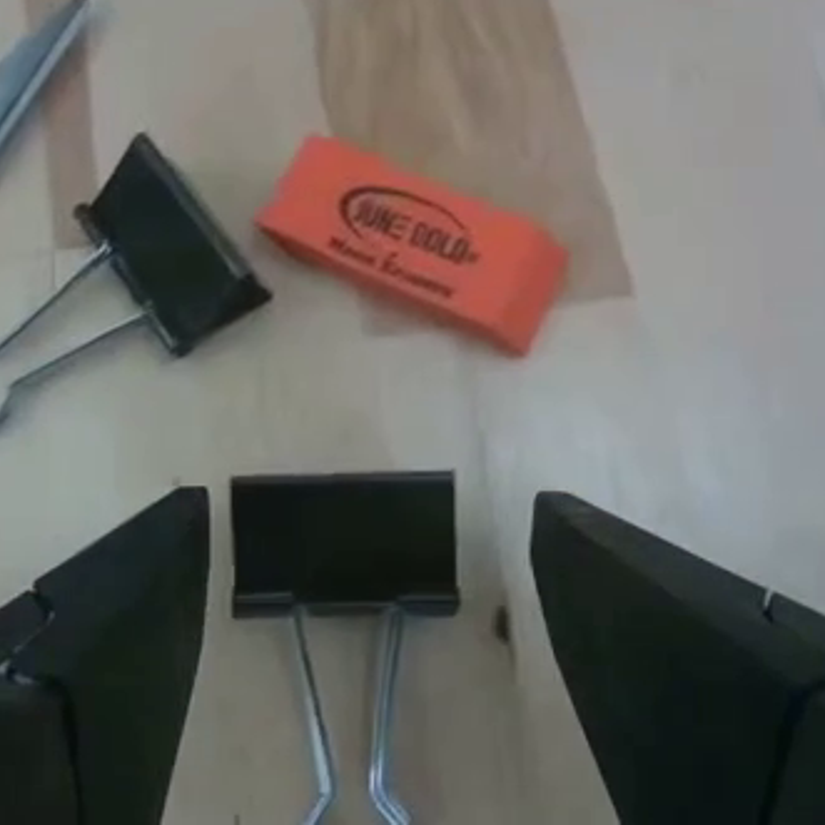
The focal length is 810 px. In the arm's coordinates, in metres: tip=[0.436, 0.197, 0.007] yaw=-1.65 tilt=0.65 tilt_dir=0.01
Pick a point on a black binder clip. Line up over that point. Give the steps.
Black binder clip: at (345, 542)
Spot straight below the gripper: (374, 525)
Gap right in the picture ≈ -0.004 m
Gap up in the picture ≈ -0.002 m
Picture right, in the arm's axes = (cos(yaw), sin(yaw)) = (cos(-1.65), sin(-1.65)) = (-0.079, -0.997)
Picture up, in the arm's axes = (-sin(yaw), cos(yaw)) = (0.997, -0.079)
Move = gap right × picture right + gap up × picture up = -0.004 × (-0.079, -0.997) + (-0.002) × (0.997, -0.079) = (-0.002, 0.004) m
Goal = tip + move = (0.436, 0.197) + (-0.002, 0.004) = (0.434, 0.201) m
Distance to move = √((-0.002)² + 0.004²) = 0.004 m
Lined up already (within 0.02 m)? 0.004 < 0.02, so yes
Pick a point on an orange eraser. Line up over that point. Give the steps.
Orange eraser: at (407, 208)
Spot straight below the gripper: (374, 525)
Gap right in the picture ≈ 0.007 m
Gap up in the picture ≈ 0.054 m
Picture right, in the arm's axes = (cos(yaw), sin(yaw)) = (cos(-1.65), sin(-1.65)) = (-0.079, -0.997)
Picture up, in the arm's axes = (-sin(yaw), cos(yaw)) = (0.997, -0.079)
Move = gap right × picture right + gap up × picture up = 0.007 × (-0.079, -0.997) + 0.054 × (0.997, -0.079) = (0.053, -0.011) m
Goal = tip + move = (0.436, 0.197) + (0.053, -0.011) = (0.489, 0.186) m
Distance to move = √(0.053² + (-0.011)²) = 0.054 m
Lined up already (within 0.02 m)? 0.054 ≥ 0.02, so no
